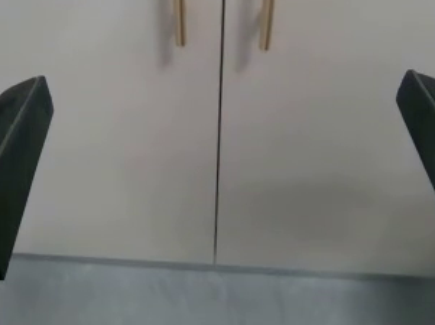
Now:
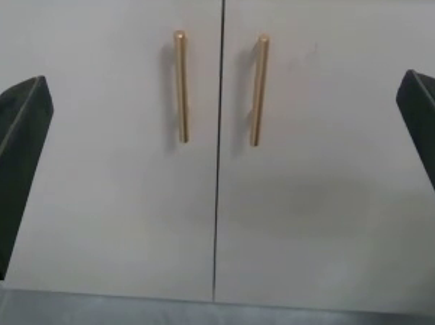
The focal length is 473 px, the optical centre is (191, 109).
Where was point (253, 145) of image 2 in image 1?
[263, 50]
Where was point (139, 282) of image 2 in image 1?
[132, 239]
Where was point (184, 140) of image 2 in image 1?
[181, 45]
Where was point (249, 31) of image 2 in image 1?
out of view
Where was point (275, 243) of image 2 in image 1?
[284, 188]
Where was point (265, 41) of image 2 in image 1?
out of view
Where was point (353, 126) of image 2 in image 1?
[379, 30]
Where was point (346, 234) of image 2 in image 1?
[365, 177]
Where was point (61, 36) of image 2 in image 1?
out of view
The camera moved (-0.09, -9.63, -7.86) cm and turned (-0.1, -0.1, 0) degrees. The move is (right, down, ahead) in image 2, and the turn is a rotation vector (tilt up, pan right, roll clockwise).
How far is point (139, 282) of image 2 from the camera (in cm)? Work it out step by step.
In image 1: (132, 239)
Lens distortion: small
Without the rotation = (132, 239) rotated by (0.1, 0.1, 0) degrees = (133, 238)
Shift in y = 238 - 282 = -44 px
Pixels from centre = 238 - 109 = 129 px
Depth = (focal length * move down - pixels from centre * move ahead) / shift = (473 * (-9.63) - 129 * (-7.86)) / (-44) = (-4554.99 - (-1013.94)) / (-44) = -3541.05 / (-44) = 80.5 cm
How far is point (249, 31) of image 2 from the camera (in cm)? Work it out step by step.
In image 1: out of view, so can't triangulate
Depth by eye ≈ 44.5 cm
